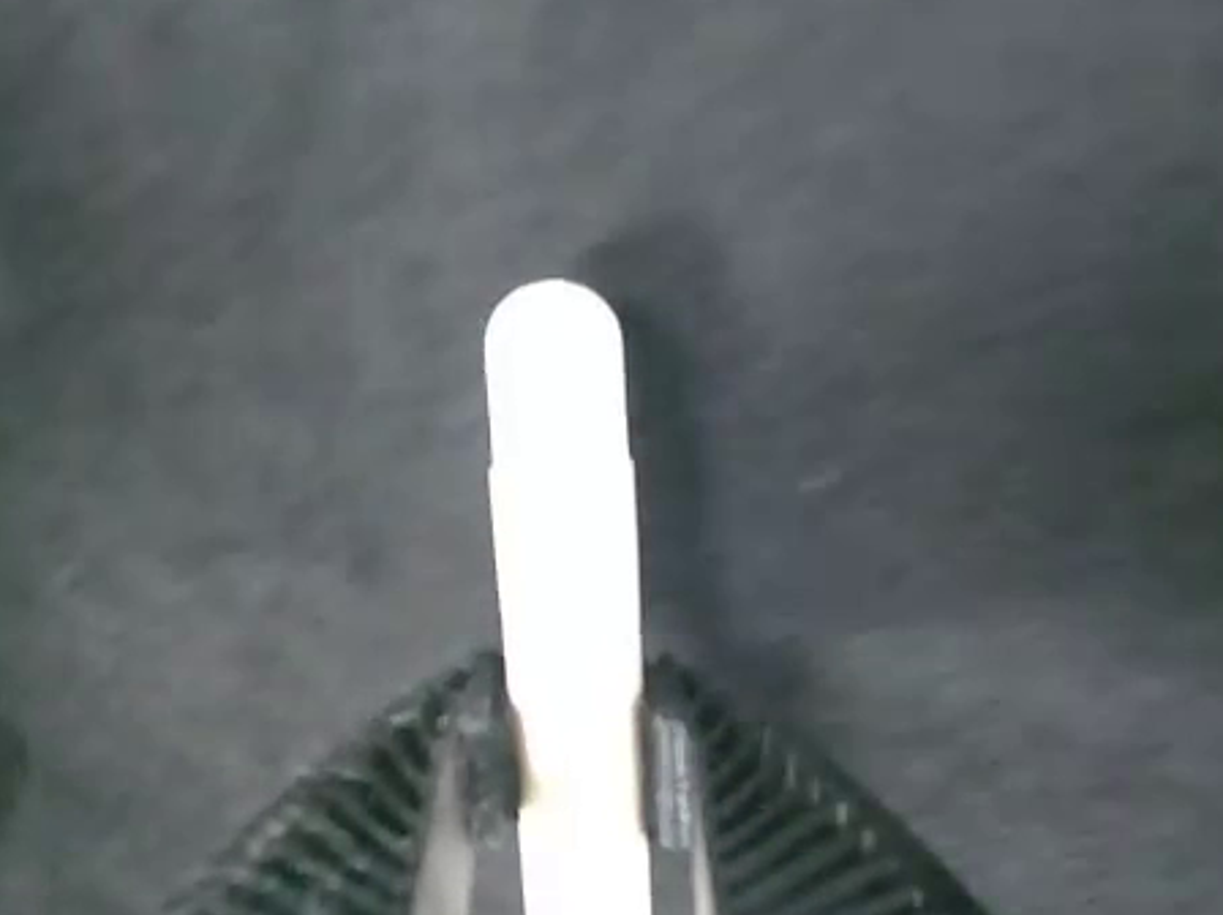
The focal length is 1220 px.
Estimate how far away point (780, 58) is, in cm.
9.8
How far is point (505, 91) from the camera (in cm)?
10.1
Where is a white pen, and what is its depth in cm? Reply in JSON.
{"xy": [554, 494], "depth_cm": 10.9}
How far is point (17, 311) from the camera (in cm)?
11.6
